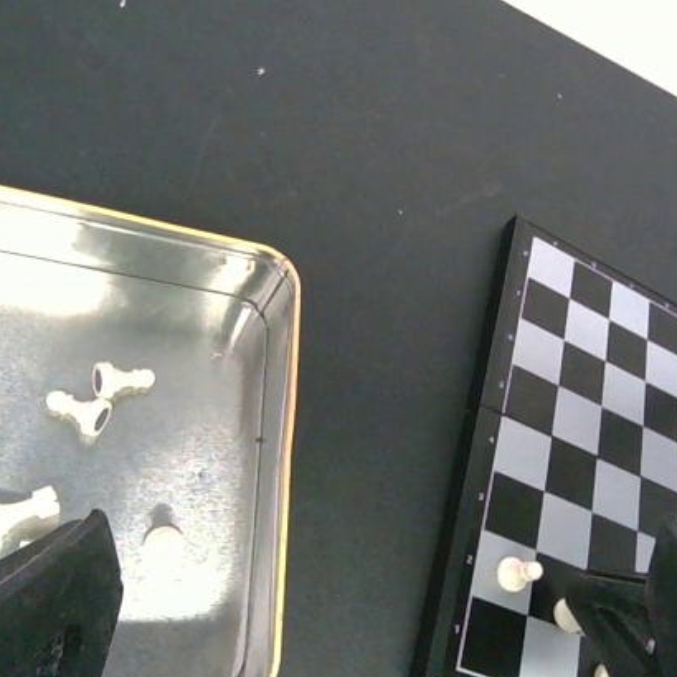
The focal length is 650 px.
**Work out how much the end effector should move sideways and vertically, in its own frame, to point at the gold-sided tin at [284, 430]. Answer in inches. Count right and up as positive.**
(-1.6, -2.9)

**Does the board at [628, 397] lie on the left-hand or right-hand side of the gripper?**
right

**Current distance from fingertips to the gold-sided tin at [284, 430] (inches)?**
6.6

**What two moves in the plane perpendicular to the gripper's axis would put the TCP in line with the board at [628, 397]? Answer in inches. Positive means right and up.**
(5.7, -5.2)

